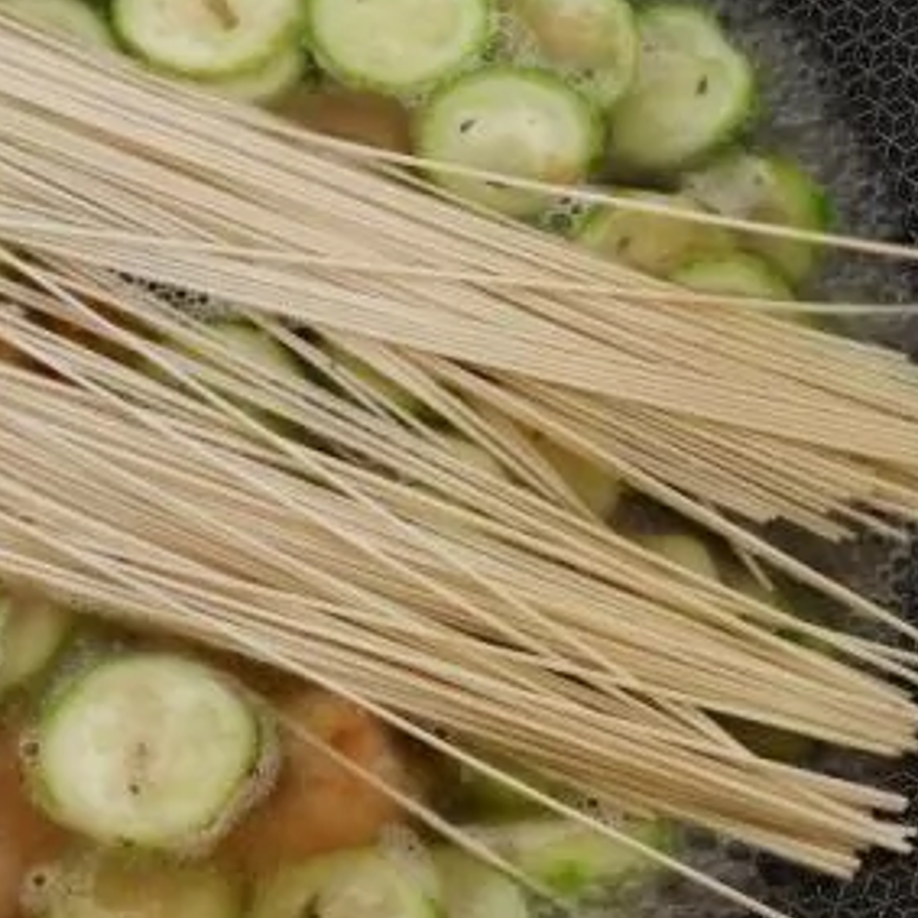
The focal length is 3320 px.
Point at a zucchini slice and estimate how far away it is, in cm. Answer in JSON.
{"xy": [144, 750], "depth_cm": 45.1}
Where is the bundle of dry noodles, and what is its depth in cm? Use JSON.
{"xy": [193, 423], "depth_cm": 46.1}
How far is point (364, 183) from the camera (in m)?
0.475
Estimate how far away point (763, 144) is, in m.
0.500
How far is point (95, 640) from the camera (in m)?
0.465
